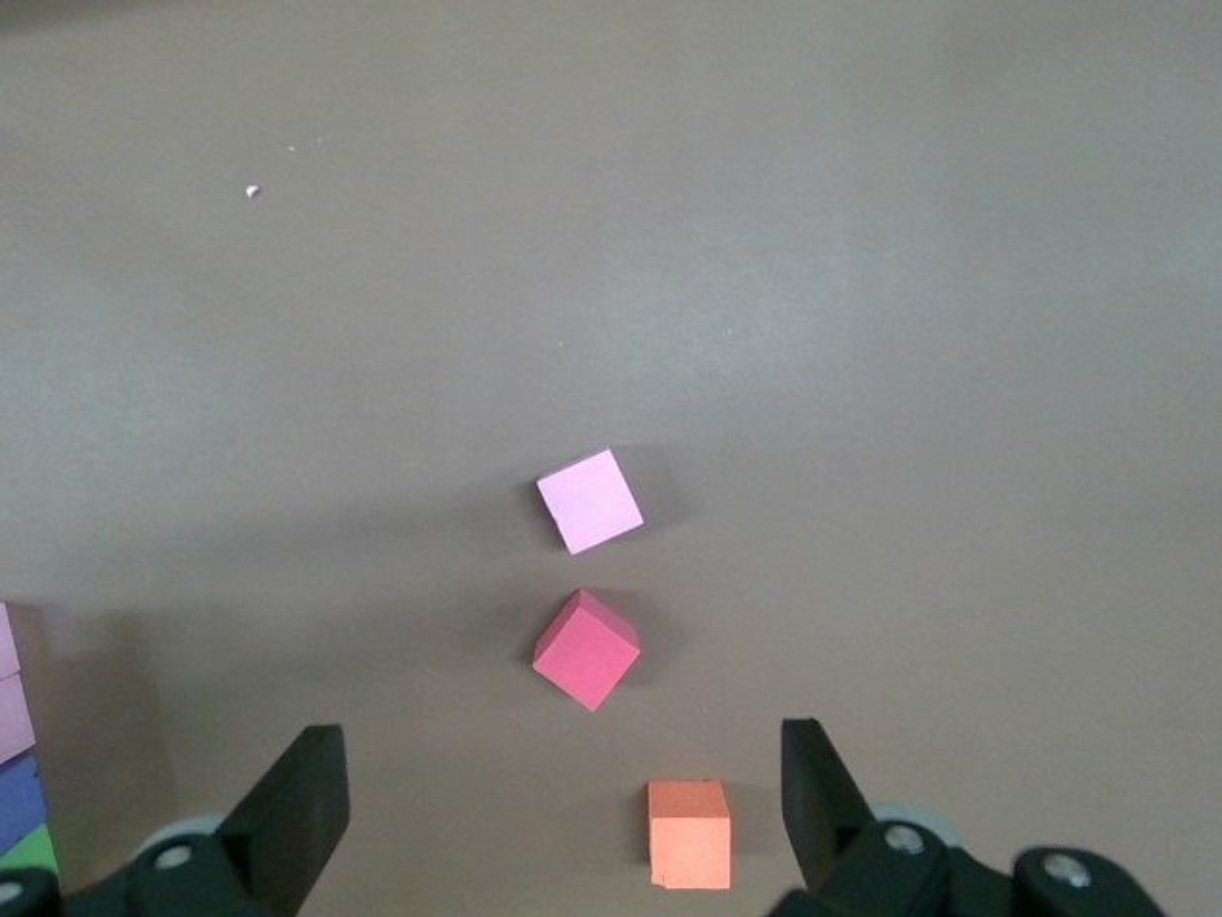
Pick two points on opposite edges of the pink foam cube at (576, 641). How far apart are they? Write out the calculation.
True size ≈ 6.6 cm
Edge pixels: (552, 623), (623, 676)
Apparent size = √((623 - 552)² + (676 - 623)²) = 89 px
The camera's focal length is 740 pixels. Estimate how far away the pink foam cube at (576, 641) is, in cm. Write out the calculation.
Distance from the camera = focal length · true size / apparent size = 740 · 6.6 / 89 = 54.9 cm
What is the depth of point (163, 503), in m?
0.599
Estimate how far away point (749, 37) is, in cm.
57.2
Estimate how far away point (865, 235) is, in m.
0.587
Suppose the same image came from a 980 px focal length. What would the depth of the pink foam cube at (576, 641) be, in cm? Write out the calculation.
Distance from the camera = focal length · true size / apparent size = 980 · 6.6 / 89 = 72.7 cm
